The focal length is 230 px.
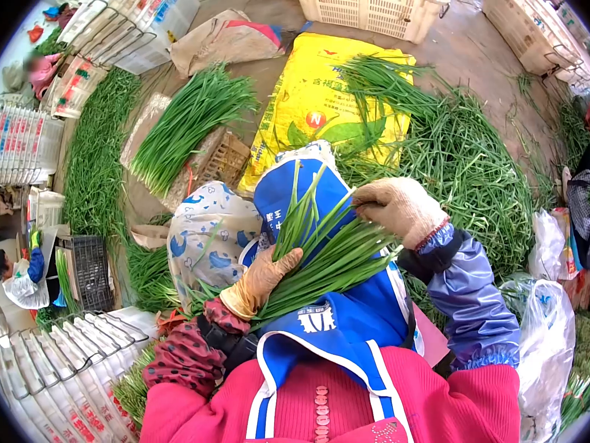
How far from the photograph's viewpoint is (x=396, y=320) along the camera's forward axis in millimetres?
316

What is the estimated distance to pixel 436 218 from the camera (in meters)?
0.256

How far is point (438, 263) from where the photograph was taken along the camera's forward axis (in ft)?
0.834

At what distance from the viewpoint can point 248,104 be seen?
0.640 metres

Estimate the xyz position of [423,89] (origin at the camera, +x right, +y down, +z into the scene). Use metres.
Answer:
(0.541, -0.566, 0.729)

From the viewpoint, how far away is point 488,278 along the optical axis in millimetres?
213

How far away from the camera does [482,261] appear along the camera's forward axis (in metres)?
0.228

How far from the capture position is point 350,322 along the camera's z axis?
0.285 m

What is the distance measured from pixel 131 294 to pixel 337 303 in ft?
4.057

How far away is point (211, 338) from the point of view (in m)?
0.289

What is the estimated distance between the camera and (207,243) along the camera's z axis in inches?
16.38

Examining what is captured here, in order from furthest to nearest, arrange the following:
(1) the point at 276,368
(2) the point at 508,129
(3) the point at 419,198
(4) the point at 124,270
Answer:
(4) the point at 124,270
(2) the point at 508,129
(3) the point at 419,198
(1) the point at 276,368

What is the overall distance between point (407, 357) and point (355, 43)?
112.0cm

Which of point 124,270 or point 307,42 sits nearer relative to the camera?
point 307,42

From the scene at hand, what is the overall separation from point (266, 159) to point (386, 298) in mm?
656

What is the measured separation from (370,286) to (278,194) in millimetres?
230

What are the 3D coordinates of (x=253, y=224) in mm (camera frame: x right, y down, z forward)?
(-99, 7, 531)

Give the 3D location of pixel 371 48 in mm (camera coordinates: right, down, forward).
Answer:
(330, -768, 742)

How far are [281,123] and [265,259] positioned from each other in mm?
649

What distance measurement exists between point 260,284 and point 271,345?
0.124 m

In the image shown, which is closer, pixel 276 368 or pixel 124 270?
pixel 276 368

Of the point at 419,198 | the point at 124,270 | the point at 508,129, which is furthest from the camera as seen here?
the point at 124,270

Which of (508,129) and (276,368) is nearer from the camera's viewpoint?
(276,368)
